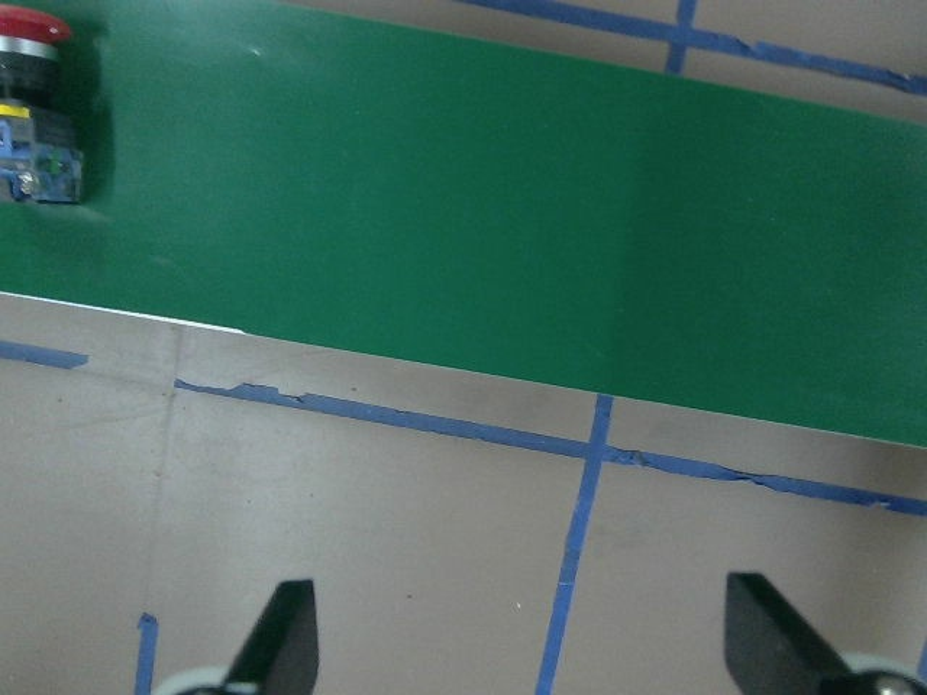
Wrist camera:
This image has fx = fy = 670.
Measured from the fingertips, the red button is 0.314 meters away.
